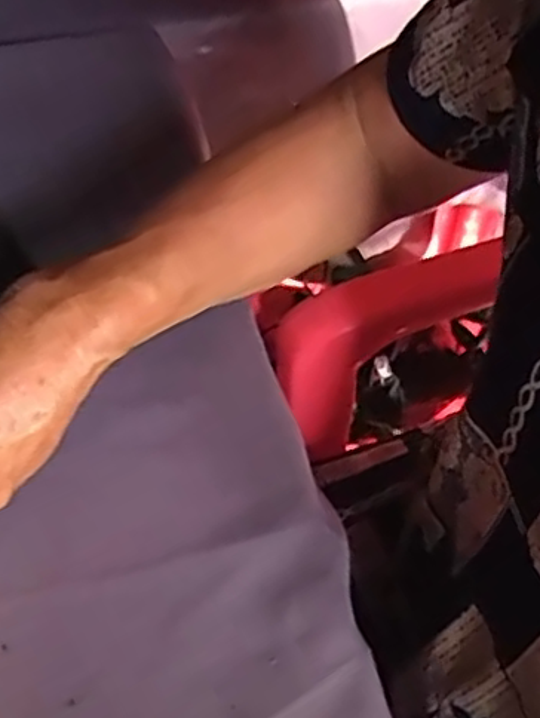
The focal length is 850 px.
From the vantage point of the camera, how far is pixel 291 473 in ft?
1.279

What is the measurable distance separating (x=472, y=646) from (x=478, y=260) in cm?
23.3

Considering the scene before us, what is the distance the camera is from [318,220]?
40.7 cm

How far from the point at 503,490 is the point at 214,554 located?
0.129m

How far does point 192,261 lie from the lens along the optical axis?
0.376m

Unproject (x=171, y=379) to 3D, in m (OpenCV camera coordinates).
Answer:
(-0.047, 0.011, 0.428)

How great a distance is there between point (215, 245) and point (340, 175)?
72 mm

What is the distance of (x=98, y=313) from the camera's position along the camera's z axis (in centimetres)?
35.1

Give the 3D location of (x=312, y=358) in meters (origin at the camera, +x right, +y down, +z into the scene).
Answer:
(0.025, 0.000, 0.485)

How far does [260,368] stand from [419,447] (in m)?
0.142

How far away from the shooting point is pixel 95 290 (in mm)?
355

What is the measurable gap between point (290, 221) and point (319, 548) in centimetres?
15.1

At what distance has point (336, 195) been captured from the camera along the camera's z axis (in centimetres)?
40.8

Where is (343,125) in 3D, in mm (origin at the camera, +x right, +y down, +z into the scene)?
(36, -109, 404)

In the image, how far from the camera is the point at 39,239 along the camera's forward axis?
1.611 feet

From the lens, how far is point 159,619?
353 mm

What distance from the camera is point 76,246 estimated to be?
0.490 metres
